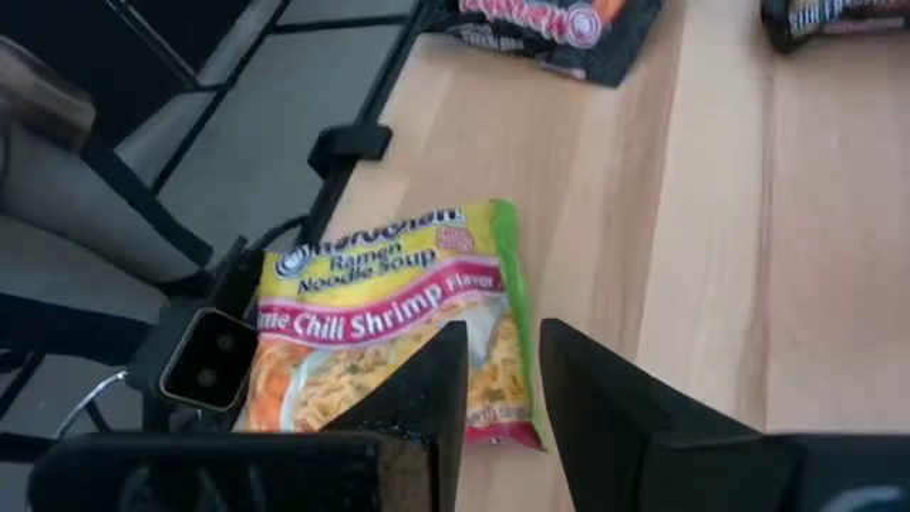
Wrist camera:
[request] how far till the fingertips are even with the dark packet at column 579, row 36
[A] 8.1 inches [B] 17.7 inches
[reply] [A] 8.1 inches
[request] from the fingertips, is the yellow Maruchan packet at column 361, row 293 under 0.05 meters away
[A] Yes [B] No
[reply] [B] No
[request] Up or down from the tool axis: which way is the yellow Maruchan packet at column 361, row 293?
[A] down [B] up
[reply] [A] down
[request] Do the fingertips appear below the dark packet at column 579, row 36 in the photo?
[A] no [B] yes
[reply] [B] yes
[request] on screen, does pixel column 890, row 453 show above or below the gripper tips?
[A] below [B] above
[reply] [A] below
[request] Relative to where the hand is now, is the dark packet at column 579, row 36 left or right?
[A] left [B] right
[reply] [B] right
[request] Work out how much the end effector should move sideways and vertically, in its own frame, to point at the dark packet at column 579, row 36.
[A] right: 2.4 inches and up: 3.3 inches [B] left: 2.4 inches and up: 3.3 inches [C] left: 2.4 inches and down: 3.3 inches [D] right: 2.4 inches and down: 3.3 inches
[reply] [A] right: 2.4 inches and up: 3.3 inches
